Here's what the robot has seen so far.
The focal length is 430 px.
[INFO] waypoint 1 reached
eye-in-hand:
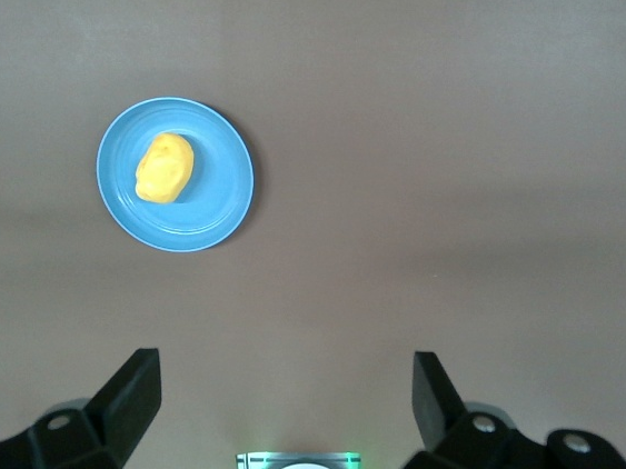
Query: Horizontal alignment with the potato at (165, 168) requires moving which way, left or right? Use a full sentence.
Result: In the photo, the potato at (165, 168) is found to the left of the gripper.
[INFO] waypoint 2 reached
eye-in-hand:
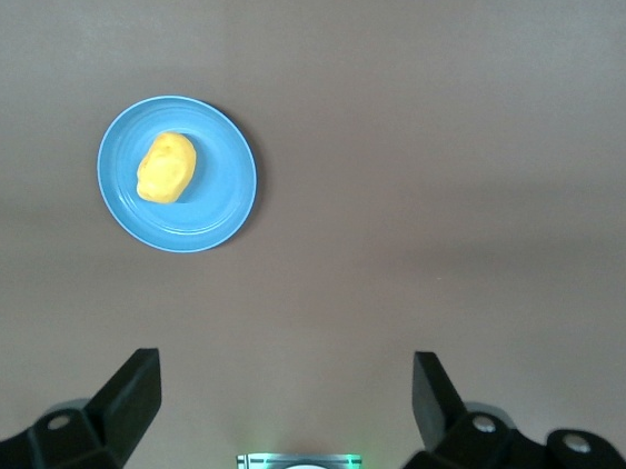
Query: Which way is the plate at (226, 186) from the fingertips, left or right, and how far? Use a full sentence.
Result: With respect to the gripper tips, the lateral displacement of the plate at (226, 186) is 10.4 cm to the left.
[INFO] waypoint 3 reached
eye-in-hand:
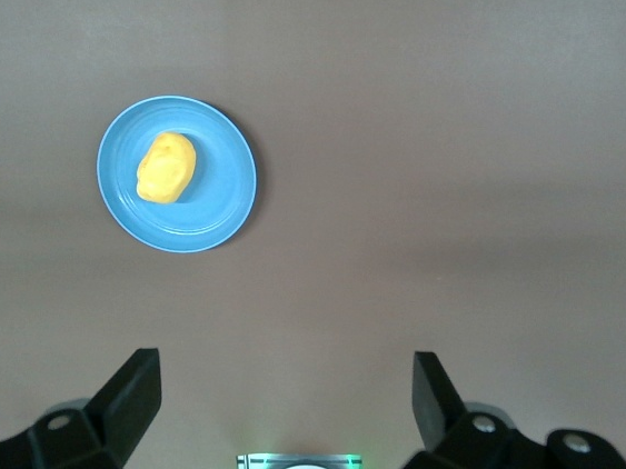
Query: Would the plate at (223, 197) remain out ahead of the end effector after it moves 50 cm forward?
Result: no
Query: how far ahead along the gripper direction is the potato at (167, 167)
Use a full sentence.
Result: Looking down the gripper's axis, the fingertips are behind the potato at (167, 167) by 34.5 cm.
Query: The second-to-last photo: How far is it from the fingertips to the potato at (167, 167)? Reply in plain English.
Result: Straight-line range from the fingertips to the potato at (167, 167): 38.8 cm.
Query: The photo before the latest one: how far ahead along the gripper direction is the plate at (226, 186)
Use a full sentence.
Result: In the gripper's forward direction, the gap from the tips to the plate at (226, 186) measures 39.1 cm.
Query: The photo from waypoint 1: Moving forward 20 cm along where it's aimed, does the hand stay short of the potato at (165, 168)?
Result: yes
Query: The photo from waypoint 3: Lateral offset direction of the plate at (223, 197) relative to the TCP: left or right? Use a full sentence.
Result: For alignment with the plate at (223, 197), the direction of travel is left.
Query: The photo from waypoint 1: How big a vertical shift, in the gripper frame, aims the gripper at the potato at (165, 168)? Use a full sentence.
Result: The end-effector-frame vertical offset from the gripper line to the potato at (165, 168) comes out to 6.2 cm up.
